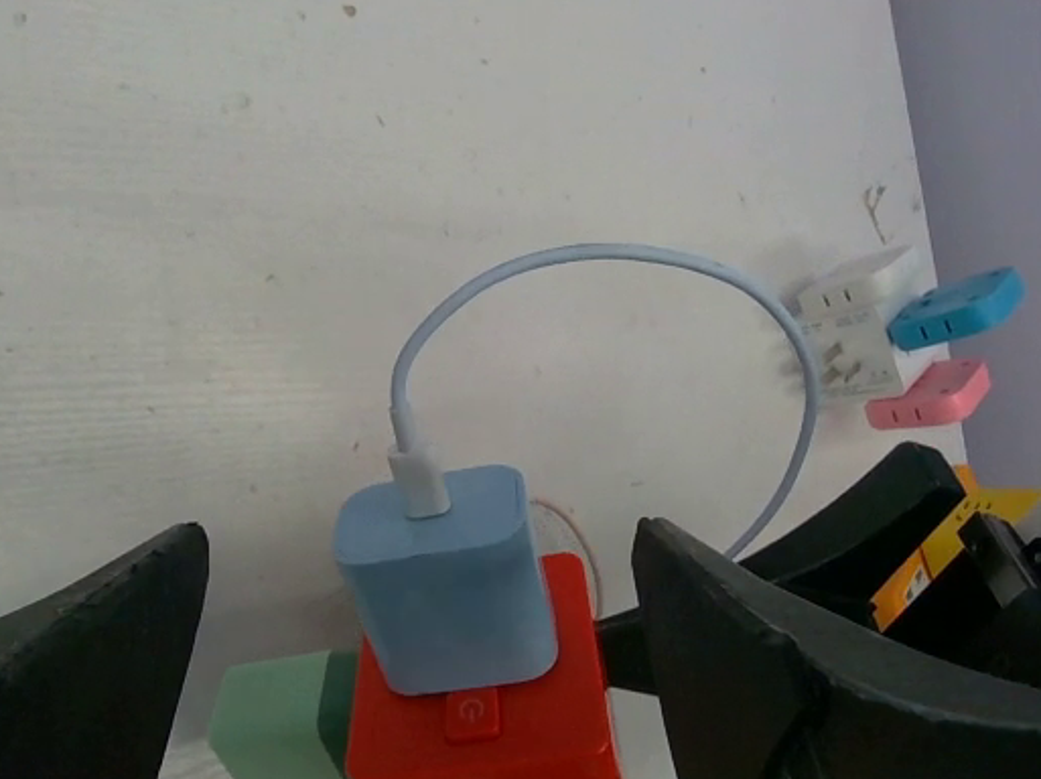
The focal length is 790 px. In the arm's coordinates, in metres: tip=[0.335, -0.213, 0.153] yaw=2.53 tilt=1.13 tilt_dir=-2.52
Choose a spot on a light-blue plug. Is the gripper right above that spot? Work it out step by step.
Light-blue plug: at (449, 589)
Going straight down, the gripper lands at: (385, 533)
Gap right in the picture ≈ 0.012 m
Gap up in the picture ≈ -0.011 m
Picture right, in the arm's axes = (cos(yaw), sin(yaw)) = (cos(2.53), sin(2.53)) = (-0.819, 0.574)
Picture up, in the arm's axes = (-sin(yaw), cos(yaw)) = (-0.574, -0.819)
Move = gap right × picture right + gap up × picture up = 0.012 × (-0.819, 0.574) + (-0.011) × (-0.574, -0.819) = (-0.004, 0.016) m
New position = tip + move = (0.335, -0.213) + (-0.004, 0.016) = (0.331, -0.197) m
Length of the move = √((-0.004)² + 0.016²) = 0.016 m
Lined up (within 0.02 m)? 0.016 < 0.02, so yes
